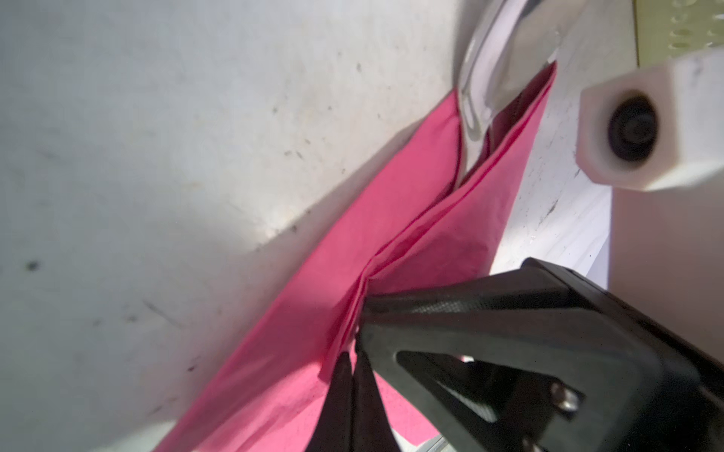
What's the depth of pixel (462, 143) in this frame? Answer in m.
~0.10 m
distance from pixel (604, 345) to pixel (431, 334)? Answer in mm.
~46 mm
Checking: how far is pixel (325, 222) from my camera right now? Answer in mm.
~80 mm
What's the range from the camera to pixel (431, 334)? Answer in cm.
~9 cm
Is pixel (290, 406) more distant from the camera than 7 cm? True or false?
true
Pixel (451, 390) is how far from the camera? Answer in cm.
~10 cm
